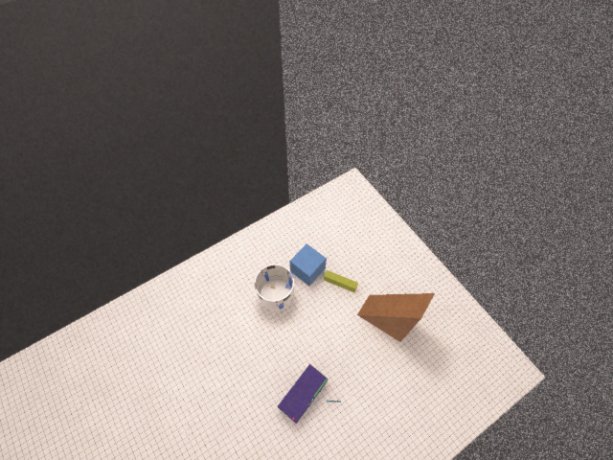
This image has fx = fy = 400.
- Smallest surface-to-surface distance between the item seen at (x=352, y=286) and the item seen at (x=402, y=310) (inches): 1.1 inches
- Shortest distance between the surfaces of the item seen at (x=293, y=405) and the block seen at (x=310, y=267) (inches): 6.2 inches
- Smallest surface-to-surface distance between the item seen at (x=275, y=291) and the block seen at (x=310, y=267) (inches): 0.8 inches
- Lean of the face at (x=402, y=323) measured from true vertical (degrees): 0°
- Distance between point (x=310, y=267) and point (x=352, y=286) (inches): 3.7 inches
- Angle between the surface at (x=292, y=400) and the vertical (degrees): 90°
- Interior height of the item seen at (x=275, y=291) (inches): 2.5 inches
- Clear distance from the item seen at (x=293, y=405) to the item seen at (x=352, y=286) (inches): 6.6 inches
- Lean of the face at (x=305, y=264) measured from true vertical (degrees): 89°
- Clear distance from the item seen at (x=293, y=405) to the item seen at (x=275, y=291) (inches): 4.6 inches
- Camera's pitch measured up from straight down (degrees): 29°
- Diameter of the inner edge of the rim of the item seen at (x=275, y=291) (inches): 2.8 inches
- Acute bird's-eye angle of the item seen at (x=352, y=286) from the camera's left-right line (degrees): 24°
